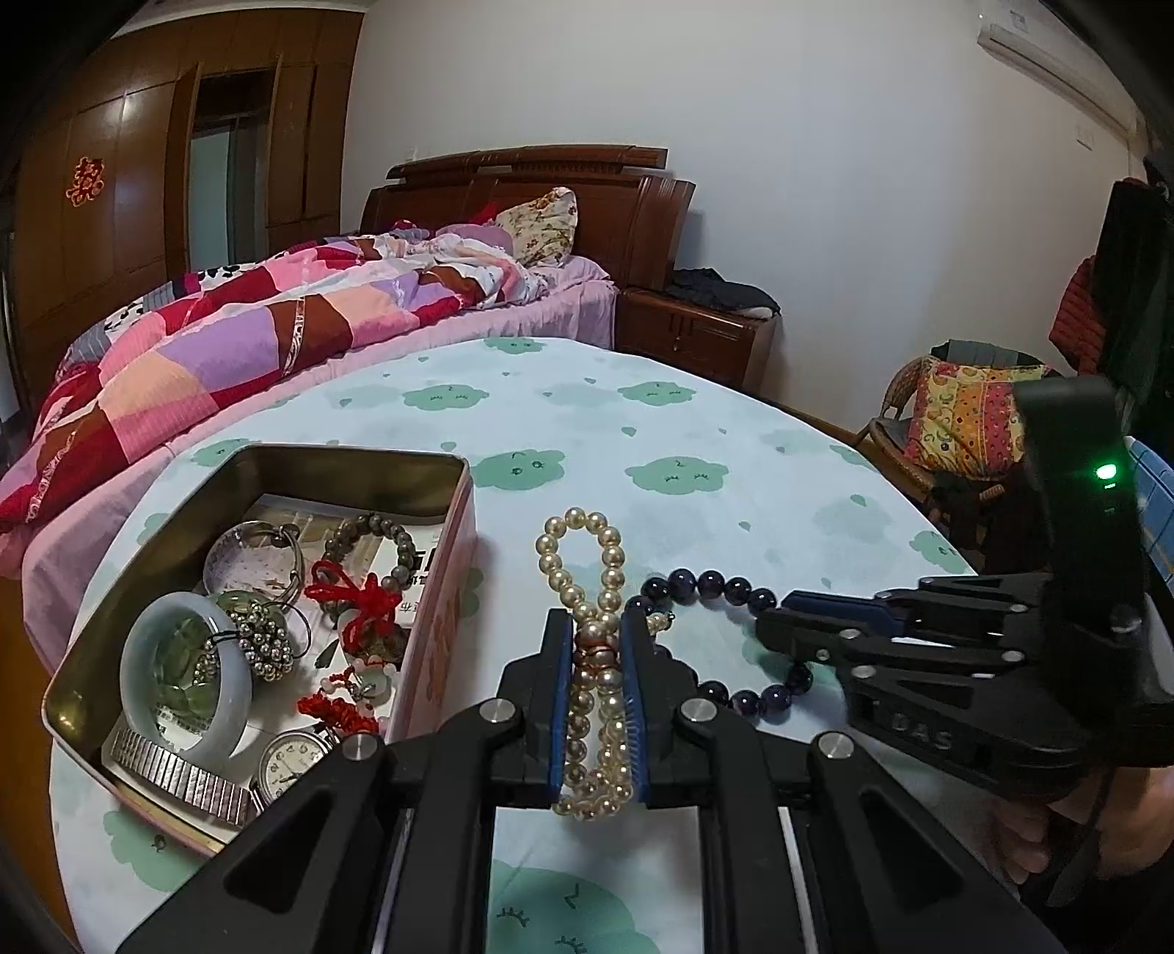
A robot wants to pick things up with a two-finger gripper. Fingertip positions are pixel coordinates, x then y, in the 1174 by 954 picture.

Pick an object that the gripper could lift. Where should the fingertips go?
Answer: [[269, 619], [412, 553]]

